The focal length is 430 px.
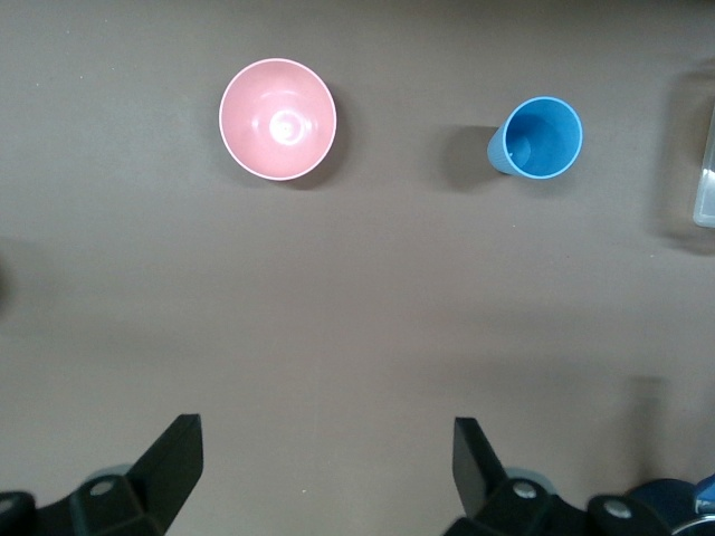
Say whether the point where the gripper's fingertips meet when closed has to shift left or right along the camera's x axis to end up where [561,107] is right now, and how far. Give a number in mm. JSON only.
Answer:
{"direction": "right", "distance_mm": 221}

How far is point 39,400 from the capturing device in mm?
608

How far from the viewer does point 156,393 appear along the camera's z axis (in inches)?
23.71

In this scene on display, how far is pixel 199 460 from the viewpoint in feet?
0.483

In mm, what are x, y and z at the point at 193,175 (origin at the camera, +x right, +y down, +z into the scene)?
(-217, -122, 561)

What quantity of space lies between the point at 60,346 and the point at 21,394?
0.312 ft

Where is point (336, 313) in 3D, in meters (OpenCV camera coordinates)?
(-0.032, 0.058, 0.582)

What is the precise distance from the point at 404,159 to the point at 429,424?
0.364 m

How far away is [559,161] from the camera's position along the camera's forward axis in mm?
476

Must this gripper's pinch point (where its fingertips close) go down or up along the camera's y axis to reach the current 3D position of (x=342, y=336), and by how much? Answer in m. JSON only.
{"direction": "down", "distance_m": 0.031}

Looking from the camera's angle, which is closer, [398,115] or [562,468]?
[398,115]

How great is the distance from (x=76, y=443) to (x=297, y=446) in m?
0.320

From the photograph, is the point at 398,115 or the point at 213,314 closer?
the point at 398,115

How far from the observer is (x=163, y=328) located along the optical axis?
58.9 cm

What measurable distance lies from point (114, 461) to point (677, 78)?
3.003ft

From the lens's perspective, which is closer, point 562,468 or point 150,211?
point 150,211

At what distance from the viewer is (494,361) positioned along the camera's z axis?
588mm

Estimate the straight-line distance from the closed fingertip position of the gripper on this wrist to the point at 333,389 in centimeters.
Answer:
44.7

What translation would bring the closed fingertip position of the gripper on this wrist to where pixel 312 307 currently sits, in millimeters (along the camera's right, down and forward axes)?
(-54, -9, 418)

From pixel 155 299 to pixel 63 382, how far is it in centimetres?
18.5

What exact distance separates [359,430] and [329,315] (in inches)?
6.73

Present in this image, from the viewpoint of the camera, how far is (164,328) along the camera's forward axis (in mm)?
589

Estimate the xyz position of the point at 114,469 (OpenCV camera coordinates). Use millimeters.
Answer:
(-357, 290, 621)

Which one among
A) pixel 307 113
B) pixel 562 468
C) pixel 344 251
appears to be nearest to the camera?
pixel 307 113

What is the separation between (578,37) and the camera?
20.80 inches

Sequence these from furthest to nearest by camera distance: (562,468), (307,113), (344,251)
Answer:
1. (562,468)
2. (344,251)
3. (307,113)

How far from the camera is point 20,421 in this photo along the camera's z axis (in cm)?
61.3
